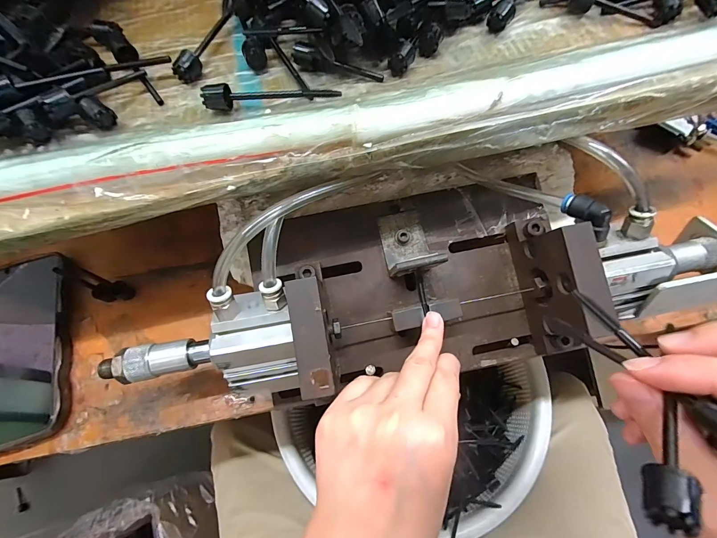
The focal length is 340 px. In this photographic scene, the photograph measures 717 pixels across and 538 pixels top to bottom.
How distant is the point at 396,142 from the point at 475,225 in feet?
0.38

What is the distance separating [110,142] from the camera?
204 mm

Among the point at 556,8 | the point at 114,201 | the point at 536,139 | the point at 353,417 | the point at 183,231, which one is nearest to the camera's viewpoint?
the point at 353,417

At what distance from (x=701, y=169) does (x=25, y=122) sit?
1.900 feet

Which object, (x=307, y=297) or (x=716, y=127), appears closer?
(x=307, y=297)

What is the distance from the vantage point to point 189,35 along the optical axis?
0.863 ft

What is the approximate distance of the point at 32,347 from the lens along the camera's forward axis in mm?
357

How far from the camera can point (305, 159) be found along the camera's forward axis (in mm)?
204

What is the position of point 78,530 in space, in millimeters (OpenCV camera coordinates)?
(-381, 356, 469)

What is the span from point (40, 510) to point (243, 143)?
3.984 ft

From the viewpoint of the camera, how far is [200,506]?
51.8 centimetres

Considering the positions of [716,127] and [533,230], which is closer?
[533,230]

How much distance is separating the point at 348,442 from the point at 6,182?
9.38 inches

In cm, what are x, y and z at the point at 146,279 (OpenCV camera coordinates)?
(-20.4, 1.0, 33.2)

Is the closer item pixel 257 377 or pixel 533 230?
pixel 257 377

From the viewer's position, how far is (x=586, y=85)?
214 mm

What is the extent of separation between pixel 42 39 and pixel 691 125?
1.887ft

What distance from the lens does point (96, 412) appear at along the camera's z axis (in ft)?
0.94

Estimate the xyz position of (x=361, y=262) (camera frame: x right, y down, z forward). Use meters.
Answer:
(0.002, -0.005, 0.280)

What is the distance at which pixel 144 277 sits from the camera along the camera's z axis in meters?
0.33

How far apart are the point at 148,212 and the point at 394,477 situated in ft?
0.64

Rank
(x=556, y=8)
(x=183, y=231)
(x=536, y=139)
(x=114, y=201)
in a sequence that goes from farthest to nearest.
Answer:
(x=183, y=231), (x=556, y=8), (x=536, y=139), (x=114, y=201)

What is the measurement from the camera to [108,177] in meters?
0.20
